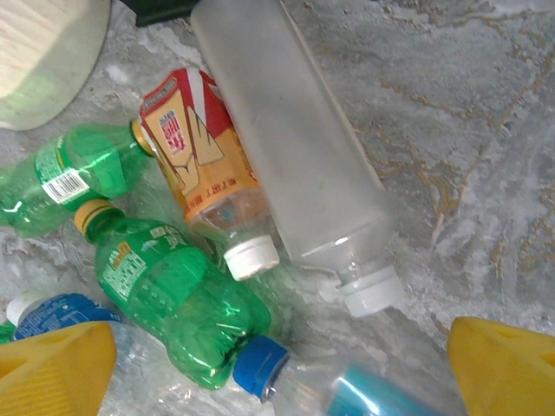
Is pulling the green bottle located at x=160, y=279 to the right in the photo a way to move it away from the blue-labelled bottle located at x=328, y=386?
no
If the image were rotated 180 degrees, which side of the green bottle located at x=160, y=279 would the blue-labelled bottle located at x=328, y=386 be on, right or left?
left
